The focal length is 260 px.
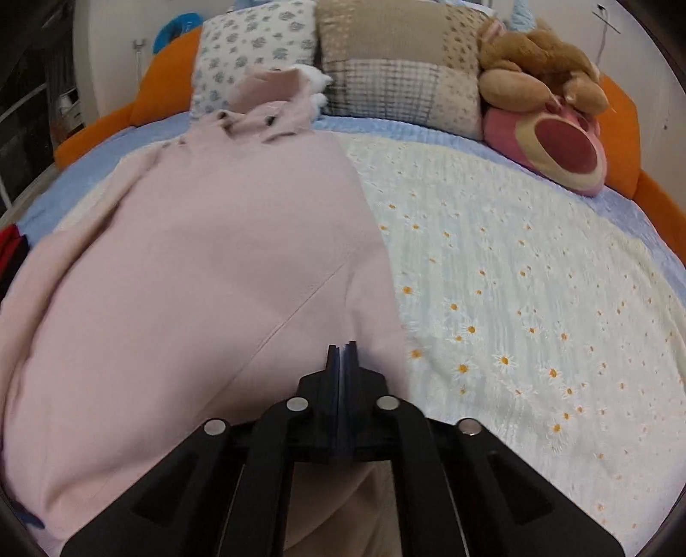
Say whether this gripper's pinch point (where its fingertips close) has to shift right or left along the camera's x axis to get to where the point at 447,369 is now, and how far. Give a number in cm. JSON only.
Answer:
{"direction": "right", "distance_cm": 5.7}

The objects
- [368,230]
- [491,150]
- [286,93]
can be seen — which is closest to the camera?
[368,230]

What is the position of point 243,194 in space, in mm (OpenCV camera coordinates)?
(-74, -68, 179)

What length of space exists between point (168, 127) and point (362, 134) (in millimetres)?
676

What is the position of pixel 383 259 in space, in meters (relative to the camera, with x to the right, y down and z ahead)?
(0.025, -0.016, 0.159)

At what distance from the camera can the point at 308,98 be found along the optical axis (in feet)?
0.97

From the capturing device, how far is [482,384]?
12.5 cm

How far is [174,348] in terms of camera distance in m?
0.11

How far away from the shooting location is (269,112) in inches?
13.84

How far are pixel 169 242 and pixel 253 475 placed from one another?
16.2 centimetres

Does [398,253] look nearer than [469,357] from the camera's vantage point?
No

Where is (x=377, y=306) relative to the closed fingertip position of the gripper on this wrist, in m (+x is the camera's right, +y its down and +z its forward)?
(0.017, -0.025, 0.007)

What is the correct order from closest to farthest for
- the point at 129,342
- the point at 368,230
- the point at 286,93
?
the point at 129,342 → the point at 368,230 → the point at 286,93

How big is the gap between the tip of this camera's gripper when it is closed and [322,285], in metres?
0.04

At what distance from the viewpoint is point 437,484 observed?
0.145 feet

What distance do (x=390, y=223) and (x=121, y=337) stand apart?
0.22m

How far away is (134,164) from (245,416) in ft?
1.34

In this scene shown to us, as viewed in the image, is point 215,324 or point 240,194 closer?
point 215,324

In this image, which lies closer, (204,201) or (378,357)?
(378,357)

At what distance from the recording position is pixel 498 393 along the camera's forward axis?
0.395ft

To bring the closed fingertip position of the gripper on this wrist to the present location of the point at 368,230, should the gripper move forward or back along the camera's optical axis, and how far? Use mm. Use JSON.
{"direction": "forward", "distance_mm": 40}

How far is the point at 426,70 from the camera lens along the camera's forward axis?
1.248 feet

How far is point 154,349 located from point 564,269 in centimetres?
32.1

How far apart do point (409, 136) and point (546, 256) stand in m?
0.37

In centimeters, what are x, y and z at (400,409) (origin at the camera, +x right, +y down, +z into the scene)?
(1.7, 3.7, 7.2)

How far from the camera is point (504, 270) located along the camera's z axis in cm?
18.4

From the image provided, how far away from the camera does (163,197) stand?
0.22 m
